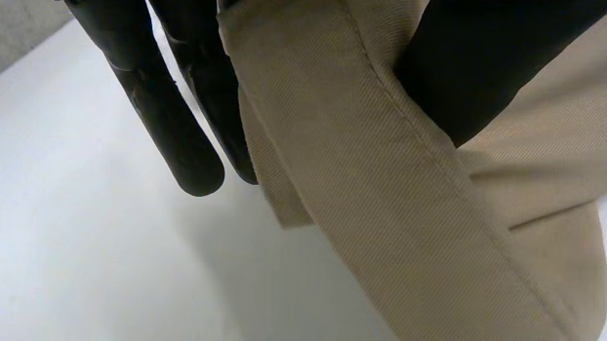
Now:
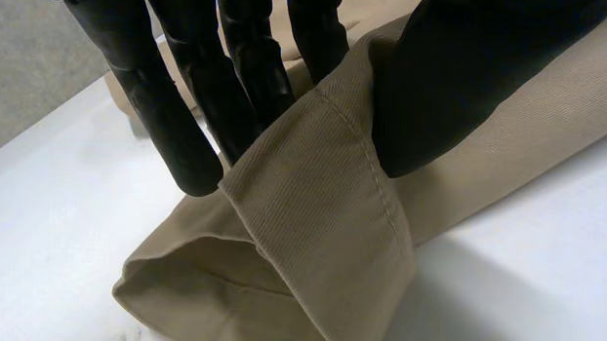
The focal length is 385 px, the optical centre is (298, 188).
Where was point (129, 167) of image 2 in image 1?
[96, 176]
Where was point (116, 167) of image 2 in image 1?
[78, 176]
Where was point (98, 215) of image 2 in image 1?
[69, 242]
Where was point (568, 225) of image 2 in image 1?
out of view
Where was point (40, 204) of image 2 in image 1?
out of view
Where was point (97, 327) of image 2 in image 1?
out of view
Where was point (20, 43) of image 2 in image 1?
out of view
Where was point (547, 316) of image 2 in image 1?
out of view
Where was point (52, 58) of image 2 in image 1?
out of view
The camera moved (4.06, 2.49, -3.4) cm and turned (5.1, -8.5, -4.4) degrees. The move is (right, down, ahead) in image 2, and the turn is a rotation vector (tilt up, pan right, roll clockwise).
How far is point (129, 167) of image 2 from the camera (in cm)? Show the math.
Same point in image 1: (96, 176)
Lens distortion: small
Corrected for the turn = (96, 176) rotated by (-5.1, 8.5, 4.4) degrees = (164, 198)
Parallax in x = 164 - 129 = 35 px
Pixels from centre = 164 - 298 = -134 px
Depth = (focal length * move right - pixels from centre * move ahead) / parallax = (385 * 4.06 - (-134) * (-3.4)) / 35 = (1563.1 - 455.6) / 35 = 1107.5 / 35 = 31.6 cm
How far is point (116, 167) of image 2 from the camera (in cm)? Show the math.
Same point in image 1: (78, 176)
Lens distortion: small
Corrected for the turn = (78, 176) rotated by (-5.1, 8.5, 4.4) degrees = (149, 196)
Parallax in x = 149 - 116 = 33 px
Pixels from centre = 149 - 298 = -149 px
Depth = (focal length * move right - pixels from centre * move ahead) / parallax = (385 * 4.06 - (-149) * (-3.4)) / 33 = (1563.1 - 506.6) / 33 = 1056.5 / 33 = 32.0 cm
